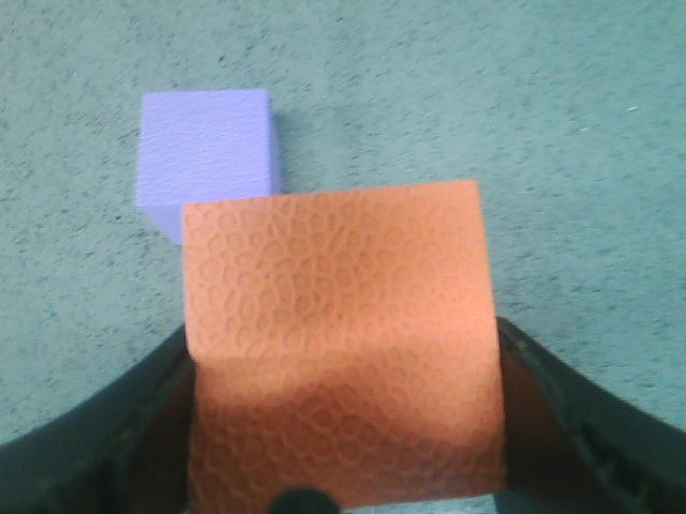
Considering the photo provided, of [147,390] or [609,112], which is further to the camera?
[609,112]

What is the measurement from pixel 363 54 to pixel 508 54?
91mm

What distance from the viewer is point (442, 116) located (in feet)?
1.039

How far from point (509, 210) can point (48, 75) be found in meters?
0.288

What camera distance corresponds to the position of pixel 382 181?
0.991 feet

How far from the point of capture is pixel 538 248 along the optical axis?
0.291 metres

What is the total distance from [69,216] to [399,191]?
0.825 feet

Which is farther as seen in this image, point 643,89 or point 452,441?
point 643,89

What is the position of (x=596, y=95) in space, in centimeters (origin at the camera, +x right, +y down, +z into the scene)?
(15.3, -8.3, 32.2)

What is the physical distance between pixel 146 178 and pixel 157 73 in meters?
0.117

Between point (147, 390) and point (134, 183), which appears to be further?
point (134, 183)

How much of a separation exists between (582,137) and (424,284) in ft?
0.832

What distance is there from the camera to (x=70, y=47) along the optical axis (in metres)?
0.331

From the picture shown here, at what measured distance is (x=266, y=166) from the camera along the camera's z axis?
239 mm

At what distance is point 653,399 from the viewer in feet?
0.870

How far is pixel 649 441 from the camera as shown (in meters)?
0.070

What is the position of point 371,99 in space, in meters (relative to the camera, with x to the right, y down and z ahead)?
(0.017, -0.082, 0.320)

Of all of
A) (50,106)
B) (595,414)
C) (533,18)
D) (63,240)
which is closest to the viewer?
(595,414)

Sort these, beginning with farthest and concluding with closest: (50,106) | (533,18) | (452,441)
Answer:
(533,18) > (50,106) > (452,441)

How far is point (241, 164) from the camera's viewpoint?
0.786ft

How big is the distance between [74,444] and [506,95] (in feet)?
1.007

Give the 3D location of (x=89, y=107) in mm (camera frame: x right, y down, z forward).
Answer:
(-152, -75, 317)

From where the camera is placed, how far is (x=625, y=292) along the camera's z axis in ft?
0.928
